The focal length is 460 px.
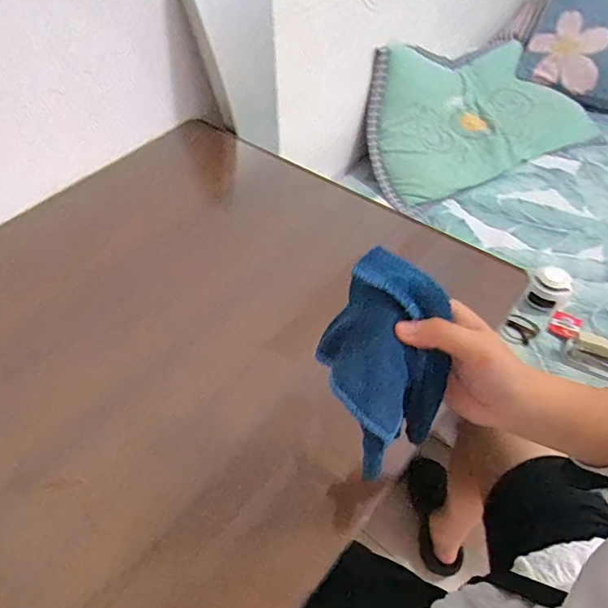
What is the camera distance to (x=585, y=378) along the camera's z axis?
0.855 metres

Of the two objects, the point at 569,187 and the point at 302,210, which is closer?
the point at 302,210

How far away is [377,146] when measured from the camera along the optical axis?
1223 mm

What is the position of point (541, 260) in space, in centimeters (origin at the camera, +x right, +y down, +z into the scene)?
(53.7, -9.8, 105.6)

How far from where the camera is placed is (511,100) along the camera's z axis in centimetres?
133.0

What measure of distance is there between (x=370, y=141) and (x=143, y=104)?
59.6cm

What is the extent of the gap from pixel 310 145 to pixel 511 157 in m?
0.559

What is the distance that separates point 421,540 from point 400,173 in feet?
2.986

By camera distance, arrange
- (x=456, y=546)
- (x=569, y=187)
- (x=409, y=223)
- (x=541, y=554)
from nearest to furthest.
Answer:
(x=541, y=554) → (x=409, y=223) → (x=456, y=546) → (x=569, y=187)

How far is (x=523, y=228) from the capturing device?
3.669ft

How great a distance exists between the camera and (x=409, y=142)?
1.255 meters

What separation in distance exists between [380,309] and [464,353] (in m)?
0.064

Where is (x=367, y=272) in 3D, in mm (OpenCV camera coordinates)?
(47, -23, 339)

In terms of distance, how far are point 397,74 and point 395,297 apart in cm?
106.8

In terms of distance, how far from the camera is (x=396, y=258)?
0.351 meters

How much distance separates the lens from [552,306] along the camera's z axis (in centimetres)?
90.5

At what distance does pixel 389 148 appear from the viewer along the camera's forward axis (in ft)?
4.033

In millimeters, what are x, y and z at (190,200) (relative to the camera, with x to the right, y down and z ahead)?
(-261, -236, 1034)

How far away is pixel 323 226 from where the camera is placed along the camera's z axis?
0.926 meters

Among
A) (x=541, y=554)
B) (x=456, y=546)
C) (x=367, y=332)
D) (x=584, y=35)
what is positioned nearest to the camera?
(x=367, y=332)

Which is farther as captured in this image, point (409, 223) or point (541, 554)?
point (409, 223)

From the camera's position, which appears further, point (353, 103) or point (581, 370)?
point (353, 103)

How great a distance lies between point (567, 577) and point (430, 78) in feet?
3.922
